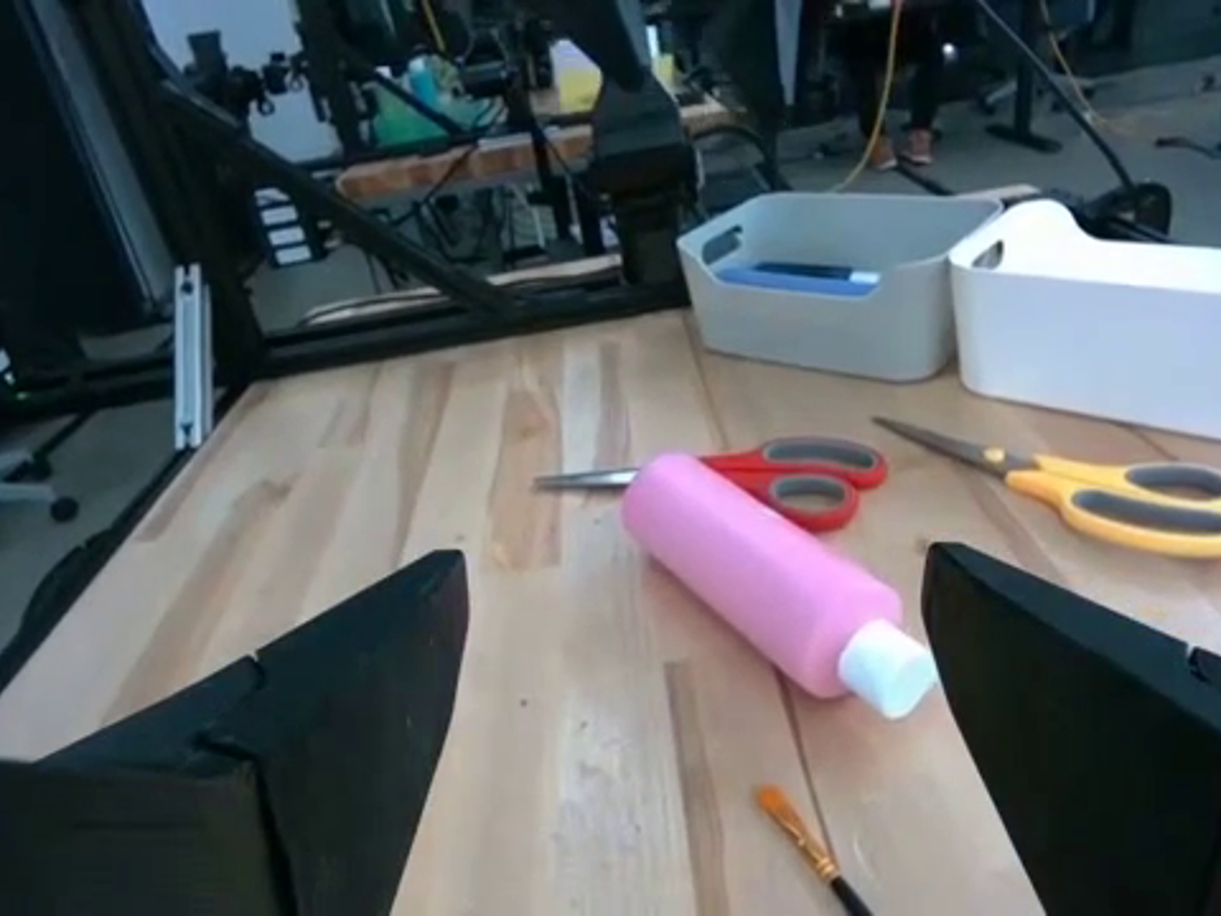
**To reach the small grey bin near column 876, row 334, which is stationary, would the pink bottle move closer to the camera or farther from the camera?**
farther

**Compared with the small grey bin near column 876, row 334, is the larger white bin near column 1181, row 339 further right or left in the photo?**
right

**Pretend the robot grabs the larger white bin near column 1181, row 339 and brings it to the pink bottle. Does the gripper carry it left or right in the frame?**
left

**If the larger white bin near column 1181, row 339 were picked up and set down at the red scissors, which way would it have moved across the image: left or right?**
left

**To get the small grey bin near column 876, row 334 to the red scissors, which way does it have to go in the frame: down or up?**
down

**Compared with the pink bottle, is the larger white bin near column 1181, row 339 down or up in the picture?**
up

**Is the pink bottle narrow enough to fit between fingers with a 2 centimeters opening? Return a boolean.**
false

